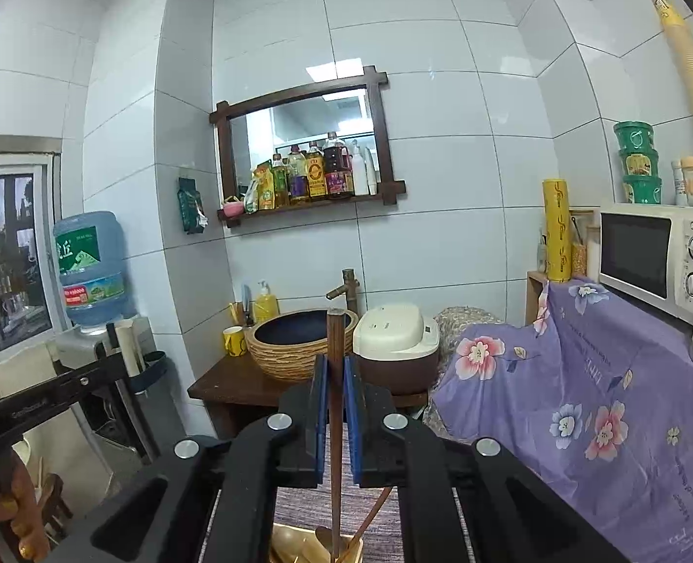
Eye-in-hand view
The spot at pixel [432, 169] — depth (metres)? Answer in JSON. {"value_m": 1.071}
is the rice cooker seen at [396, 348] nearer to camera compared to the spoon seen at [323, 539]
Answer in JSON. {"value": false}
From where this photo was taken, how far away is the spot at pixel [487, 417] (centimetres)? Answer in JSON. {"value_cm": 67.3}
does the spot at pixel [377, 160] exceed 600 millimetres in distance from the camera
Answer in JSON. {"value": true}
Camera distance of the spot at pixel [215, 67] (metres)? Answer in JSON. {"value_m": 1.082}
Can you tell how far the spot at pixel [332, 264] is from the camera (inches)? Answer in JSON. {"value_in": 47.4}
